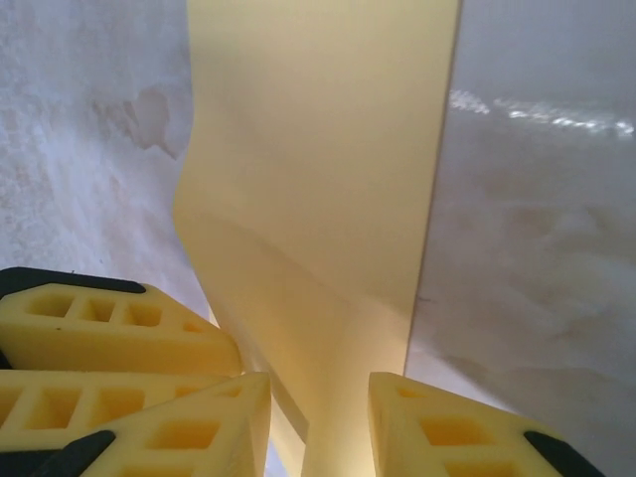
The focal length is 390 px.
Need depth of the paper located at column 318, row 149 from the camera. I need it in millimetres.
109 millimeters

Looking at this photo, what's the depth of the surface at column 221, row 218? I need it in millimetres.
147 millimeters

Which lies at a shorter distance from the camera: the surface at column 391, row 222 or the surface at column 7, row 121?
the surface at column 391, row 222

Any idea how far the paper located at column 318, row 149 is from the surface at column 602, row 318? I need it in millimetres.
76 millimeters

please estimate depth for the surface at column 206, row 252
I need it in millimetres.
161 millimeters

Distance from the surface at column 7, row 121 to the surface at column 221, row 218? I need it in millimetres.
279 millimeters

